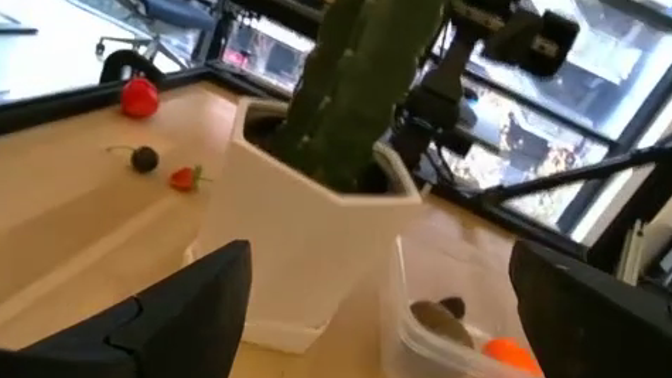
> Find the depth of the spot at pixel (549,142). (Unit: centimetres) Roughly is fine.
It's 254 cm away.
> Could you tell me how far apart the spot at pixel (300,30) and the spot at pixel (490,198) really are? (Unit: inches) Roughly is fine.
Best guess: 21 in.
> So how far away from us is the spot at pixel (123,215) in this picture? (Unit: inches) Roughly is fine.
That's 15 in.
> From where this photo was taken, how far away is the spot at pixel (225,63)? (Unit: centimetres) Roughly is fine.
Around 80 cm.
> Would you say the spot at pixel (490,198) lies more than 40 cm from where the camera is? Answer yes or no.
Yes
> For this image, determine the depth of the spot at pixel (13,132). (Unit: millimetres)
That's 402 mm.
